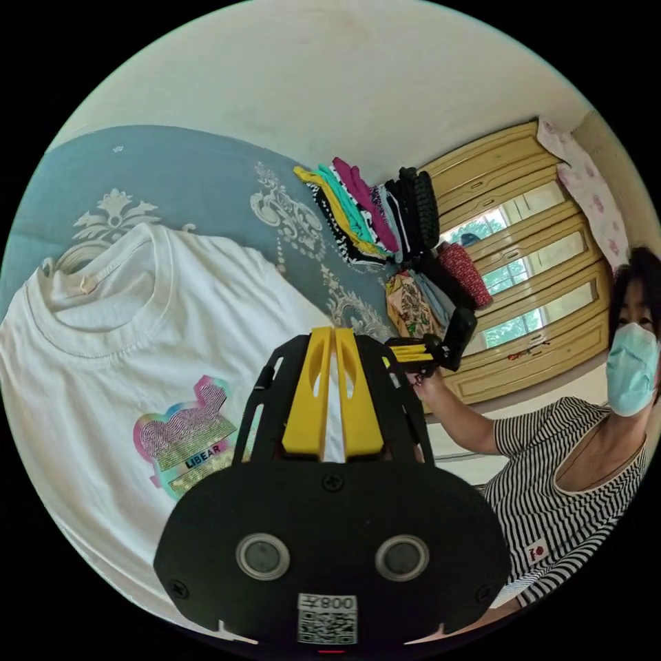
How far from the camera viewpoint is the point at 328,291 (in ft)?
1.57

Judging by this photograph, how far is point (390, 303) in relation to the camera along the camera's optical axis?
2.457ft

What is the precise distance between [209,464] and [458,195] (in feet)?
5.81

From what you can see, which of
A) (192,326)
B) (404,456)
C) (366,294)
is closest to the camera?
(404,456)

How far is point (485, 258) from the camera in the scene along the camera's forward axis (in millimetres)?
1108

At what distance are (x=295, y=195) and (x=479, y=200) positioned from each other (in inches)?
52.87

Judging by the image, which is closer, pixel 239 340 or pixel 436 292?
pixel 239 340

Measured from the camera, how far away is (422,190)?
741 mm

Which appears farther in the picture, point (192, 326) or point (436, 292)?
point (436, 292)

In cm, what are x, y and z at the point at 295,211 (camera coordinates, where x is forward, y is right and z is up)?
(49.2, -11.1, 36.7)

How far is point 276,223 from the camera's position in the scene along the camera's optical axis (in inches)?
16.19

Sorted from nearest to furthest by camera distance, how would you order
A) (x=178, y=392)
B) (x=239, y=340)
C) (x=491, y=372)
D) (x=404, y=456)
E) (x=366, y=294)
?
1. (x=404, y=456)
2. (x=178, y=392)
3. (x=239, y=340)
4. (x=366, y=294)
5. (x=491, y=372)

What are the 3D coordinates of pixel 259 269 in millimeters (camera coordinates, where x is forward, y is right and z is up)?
(323, -134, 121)

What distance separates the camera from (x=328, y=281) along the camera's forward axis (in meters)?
0.49

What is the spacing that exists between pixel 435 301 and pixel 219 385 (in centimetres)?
109.7

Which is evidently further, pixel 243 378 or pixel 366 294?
pixel 366 294

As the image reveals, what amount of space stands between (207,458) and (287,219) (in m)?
0.53

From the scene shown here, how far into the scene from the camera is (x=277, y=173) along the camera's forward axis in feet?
1.60

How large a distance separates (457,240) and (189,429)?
1725mm

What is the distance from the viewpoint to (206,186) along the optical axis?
27.5 cm

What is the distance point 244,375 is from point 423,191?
42.57 inches

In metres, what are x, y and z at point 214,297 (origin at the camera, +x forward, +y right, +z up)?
(0.248, -0.174, 0.057)

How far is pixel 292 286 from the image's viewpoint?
38.9 cm
